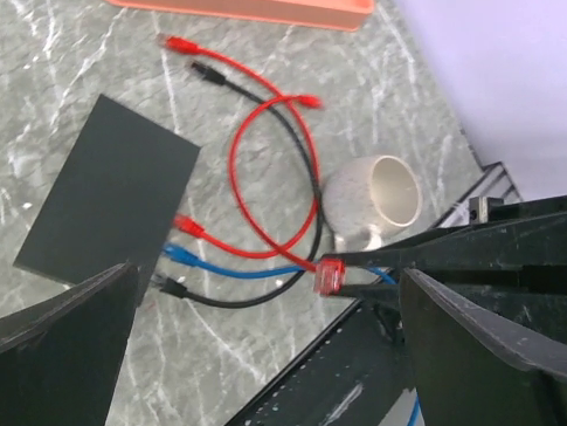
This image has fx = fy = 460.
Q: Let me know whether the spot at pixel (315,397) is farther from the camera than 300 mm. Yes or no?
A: yes
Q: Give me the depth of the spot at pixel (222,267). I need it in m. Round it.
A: 0.45 m
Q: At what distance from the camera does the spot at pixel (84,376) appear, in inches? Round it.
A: 4 in
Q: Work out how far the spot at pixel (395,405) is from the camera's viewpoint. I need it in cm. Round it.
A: 53 cm
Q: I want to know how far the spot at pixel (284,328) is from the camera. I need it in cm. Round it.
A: 47 cm
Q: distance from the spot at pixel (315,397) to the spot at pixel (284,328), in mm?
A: 79 mm
